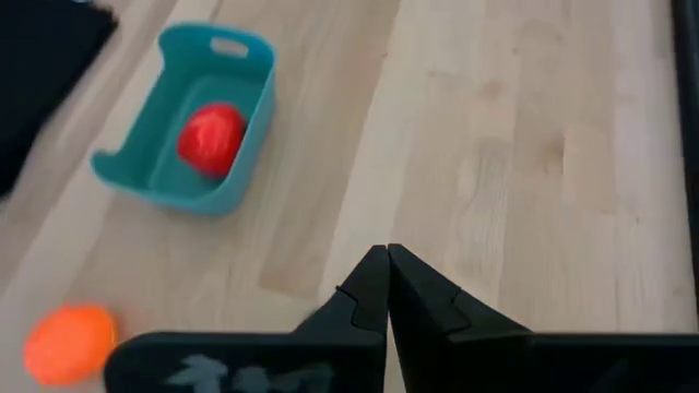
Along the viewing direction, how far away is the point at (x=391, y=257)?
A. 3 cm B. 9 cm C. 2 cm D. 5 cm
B

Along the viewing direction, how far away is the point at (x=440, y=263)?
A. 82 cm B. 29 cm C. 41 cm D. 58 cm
B

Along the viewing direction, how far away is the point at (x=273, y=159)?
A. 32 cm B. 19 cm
A

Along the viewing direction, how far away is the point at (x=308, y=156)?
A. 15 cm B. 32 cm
B

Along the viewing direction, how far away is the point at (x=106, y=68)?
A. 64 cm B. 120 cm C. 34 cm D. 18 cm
C

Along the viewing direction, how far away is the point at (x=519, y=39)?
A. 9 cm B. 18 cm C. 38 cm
C

